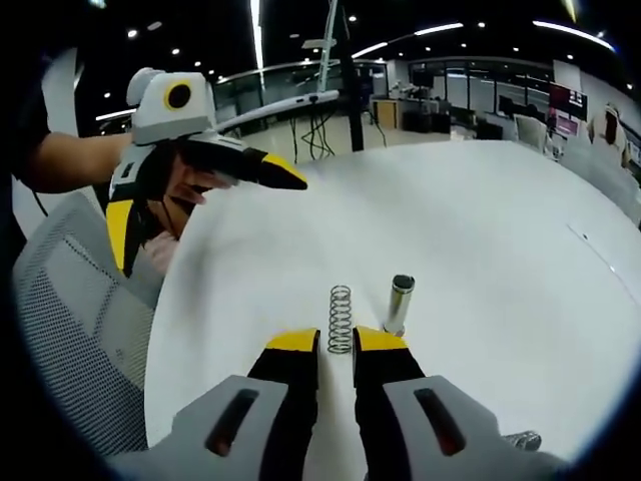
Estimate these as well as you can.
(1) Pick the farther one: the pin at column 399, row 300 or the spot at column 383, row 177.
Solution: The spot at column 383, row 177.
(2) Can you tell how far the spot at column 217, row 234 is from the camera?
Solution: 10.6 inches.
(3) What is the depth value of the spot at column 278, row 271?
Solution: 7.8 inches.
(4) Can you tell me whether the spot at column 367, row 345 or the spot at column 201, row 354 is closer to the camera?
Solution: The spot at column 367, row 345.
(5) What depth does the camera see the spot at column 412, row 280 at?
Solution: 3.9 inches.
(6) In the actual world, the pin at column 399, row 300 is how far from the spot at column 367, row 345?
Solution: 1.2 inches.
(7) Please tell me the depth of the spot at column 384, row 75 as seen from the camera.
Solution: 169.5 inches.
